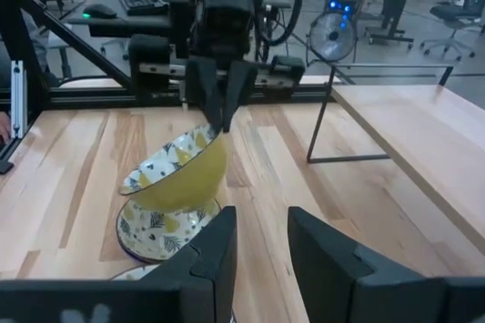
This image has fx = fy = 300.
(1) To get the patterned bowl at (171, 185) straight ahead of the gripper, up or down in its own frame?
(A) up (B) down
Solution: (B)
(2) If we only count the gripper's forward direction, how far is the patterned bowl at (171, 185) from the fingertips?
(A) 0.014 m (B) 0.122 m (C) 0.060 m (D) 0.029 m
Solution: (B)
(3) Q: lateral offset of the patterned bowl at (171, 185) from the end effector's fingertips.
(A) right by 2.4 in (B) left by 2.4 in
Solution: (B)
